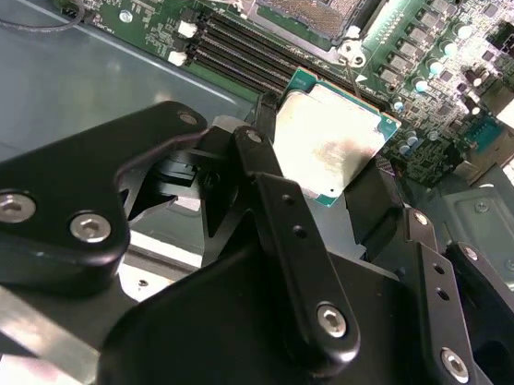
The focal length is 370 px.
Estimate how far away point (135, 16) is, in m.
0.232
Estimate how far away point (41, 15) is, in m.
0.221
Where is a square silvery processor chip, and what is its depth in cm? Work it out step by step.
Pixel: (329, 140)
Endpoints: (276, 113), (364, 165)
Apparent size = sqrt((364 - 276)**2 + (165 - 113)**2) = 102 px
Actual size ~ 4.3 cm
Distance from the camera = focal length * actual size / apparent size = 370 * 4.3 / 102 = 15.6 cm
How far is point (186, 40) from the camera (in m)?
0.226
